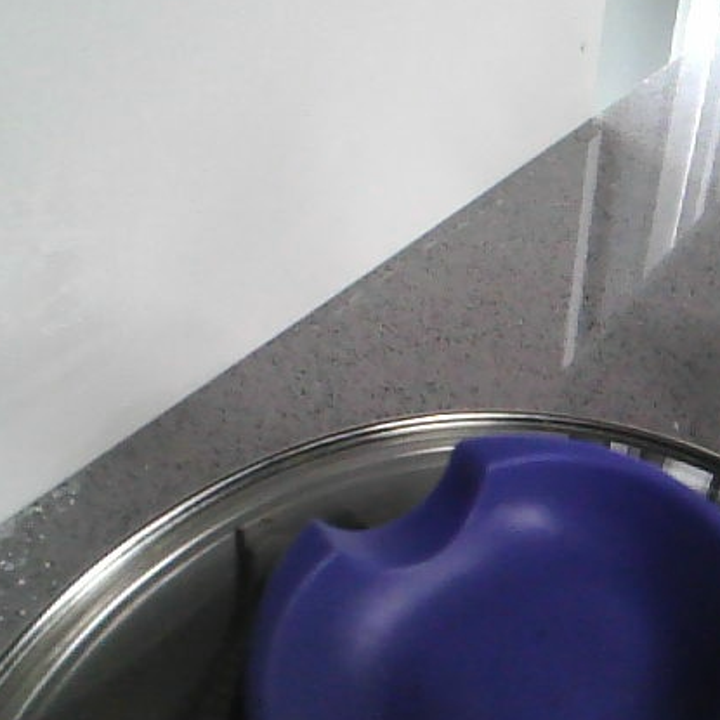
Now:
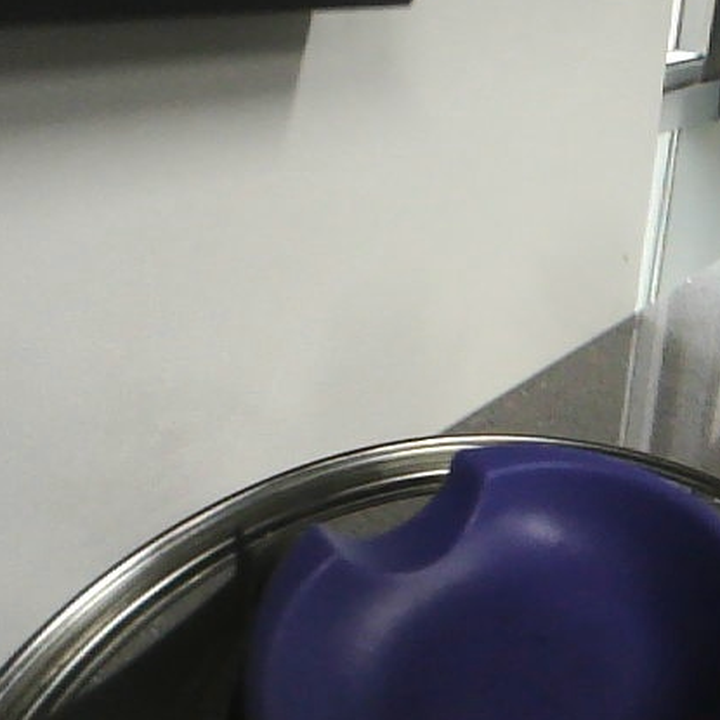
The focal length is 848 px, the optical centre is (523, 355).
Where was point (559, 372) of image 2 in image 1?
[515, 186]
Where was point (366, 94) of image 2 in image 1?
out of view
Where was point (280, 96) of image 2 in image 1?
out of view
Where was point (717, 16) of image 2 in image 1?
out of view
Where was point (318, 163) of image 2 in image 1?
out of view
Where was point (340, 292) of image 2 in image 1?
[258, 75]
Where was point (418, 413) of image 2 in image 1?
[362, 235]
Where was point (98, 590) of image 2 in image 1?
moved
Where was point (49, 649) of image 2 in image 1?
moved
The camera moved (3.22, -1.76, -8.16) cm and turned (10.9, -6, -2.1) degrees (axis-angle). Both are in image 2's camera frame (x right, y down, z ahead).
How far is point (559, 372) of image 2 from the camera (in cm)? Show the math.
Match in image 1: (515, 186)
Lens distortion: small
Without the rotation = (515, 186) rotated by (-10.9, 6, 2.1) degrees = (607, 351)
Disparity in x = 607 - 559 = 48 px
Pixels from centre = 607 - 523 = 84 px
Depth = (focal length * move right - pixels from centre * move ahead) / disparity = (848 * 3.22 - 84 * (-8.16)) / 48 = (2730.56 - (-685.44)) / 48 = 3416 / 48 = 71.2 cm
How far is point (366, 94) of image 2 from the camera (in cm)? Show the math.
Match in image 1: out of view, so can't triangulate
Depth ~ 46.8 cm
